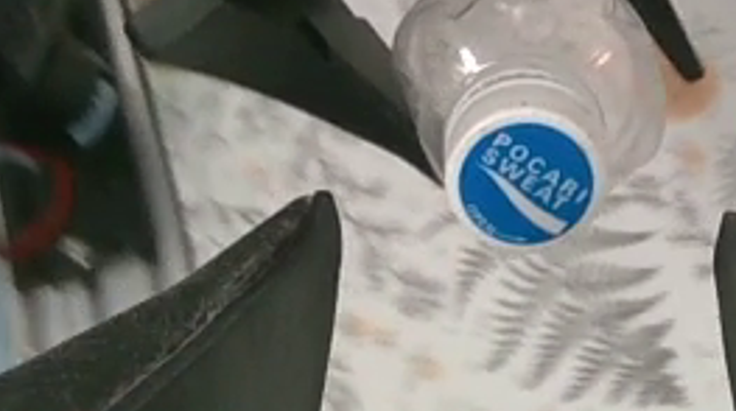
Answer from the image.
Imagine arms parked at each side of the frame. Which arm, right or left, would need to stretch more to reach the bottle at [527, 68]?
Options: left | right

left

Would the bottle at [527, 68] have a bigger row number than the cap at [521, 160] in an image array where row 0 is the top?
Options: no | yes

no

